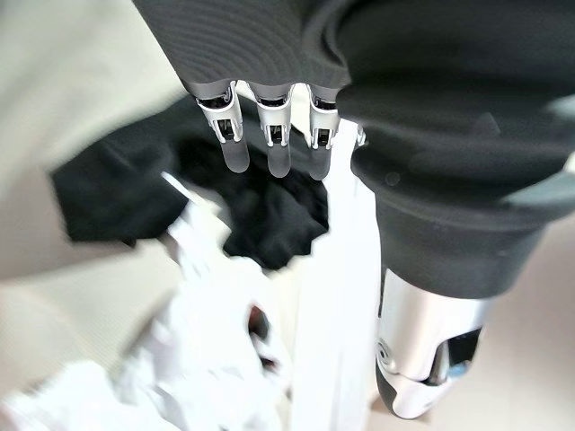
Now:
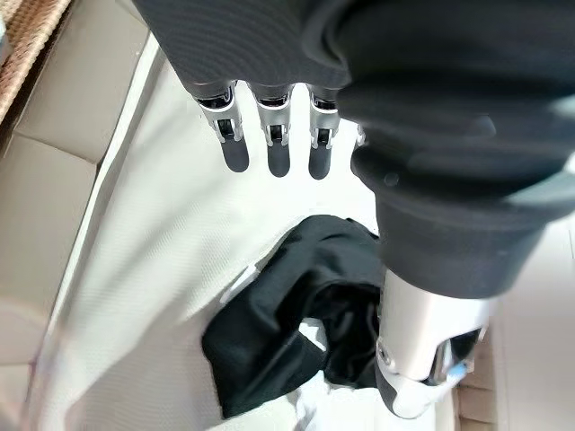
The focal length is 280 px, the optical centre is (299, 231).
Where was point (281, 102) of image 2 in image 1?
on the gripper
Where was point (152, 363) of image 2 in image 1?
[25, 251]
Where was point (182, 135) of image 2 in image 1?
[70, 17]
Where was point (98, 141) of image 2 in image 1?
out of view
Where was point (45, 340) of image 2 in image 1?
out of view
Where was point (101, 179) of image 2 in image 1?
out of view
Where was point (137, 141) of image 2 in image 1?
[25, 25]
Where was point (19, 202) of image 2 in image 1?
out of view
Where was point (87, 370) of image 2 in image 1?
out of view
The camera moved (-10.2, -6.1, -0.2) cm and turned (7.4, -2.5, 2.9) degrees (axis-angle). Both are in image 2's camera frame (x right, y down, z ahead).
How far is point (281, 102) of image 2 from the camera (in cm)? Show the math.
Match in image 1: it moves with the camera, so can't triangulate
Estimated depth ≈ 13.3 cm
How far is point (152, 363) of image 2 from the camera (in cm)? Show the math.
Match in image 1: (25, 251)
Lens distortion: small
Without the rotation = (25, 251) rotated by (-7.4, 2.5, -2.9) degrees = (45, 300)
Parallax in x = 45 - 152 = -107 px
Pixels from centre = 45 - 299 = -254 px
Depth = (focal length * move right - pixels from centre * move ahead) / parallax = (280 * (-10.2) - (-254) * (-0.2)) / (-107) = (-2856 - 50.8) / (-107) = -2906.8 / (-107) = 27.2 cm
